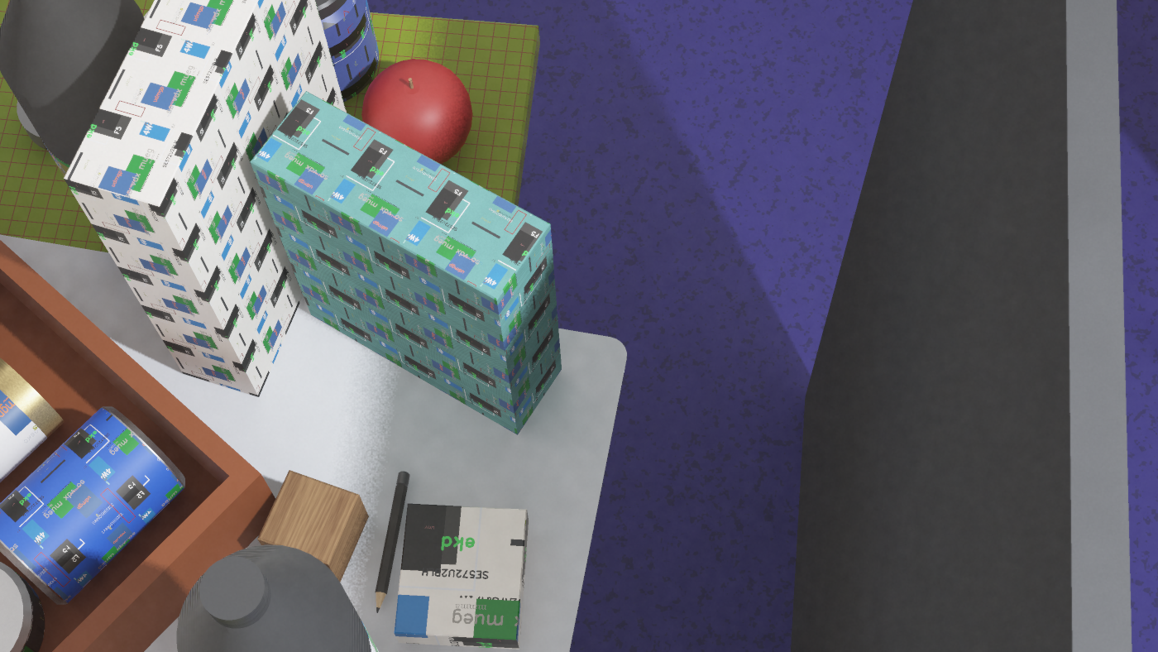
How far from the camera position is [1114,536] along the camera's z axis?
60.0 centimetres

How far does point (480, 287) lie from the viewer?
95.3 cm

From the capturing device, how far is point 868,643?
1.15 m

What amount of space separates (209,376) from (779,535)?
0.87 metres

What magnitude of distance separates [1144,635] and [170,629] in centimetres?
111.9

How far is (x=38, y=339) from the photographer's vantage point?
1180 millimetres

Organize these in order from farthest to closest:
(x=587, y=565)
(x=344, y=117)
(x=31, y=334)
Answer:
(x=587, y=565) > (x=31, y=334) > (x=344, y=117)

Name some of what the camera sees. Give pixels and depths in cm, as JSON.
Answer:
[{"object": "box", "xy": [414, 260], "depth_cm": 97.1}]

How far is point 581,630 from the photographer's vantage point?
1824mm

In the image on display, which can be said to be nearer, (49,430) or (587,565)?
(49,430)

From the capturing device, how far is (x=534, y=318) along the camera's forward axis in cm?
104.0

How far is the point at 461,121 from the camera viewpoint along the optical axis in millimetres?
1191

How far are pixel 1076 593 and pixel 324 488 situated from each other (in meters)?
0.59

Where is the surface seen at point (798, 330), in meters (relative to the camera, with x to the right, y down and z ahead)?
(0.250, 0.005, 1.958)

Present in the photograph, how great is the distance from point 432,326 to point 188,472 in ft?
0.70

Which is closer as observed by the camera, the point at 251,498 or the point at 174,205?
the point at 174,205

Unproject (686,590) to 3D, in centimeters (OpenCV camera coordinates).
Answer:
(11.5, 28.3, 183.9)

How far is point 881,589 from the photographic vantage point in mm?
1108
